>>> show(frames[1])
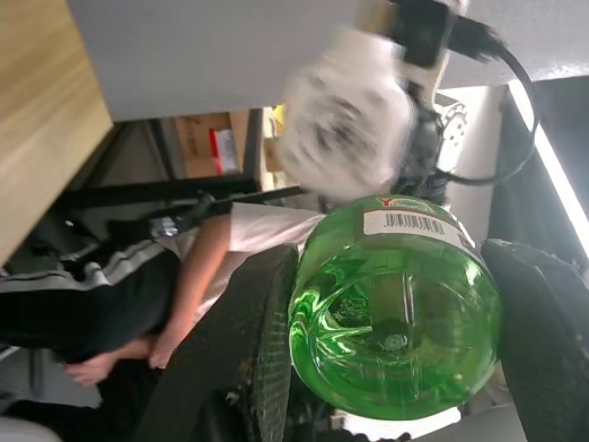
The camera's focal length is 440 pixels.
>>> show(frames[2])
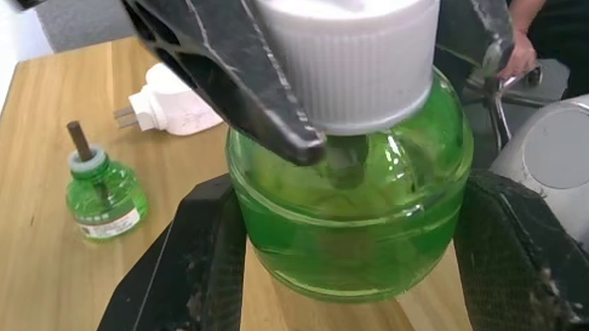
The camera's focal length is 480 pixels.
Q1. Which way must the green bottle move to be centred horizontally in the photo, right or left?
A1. Right

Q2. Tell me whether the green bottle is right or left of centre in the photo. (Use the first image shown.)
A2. Right

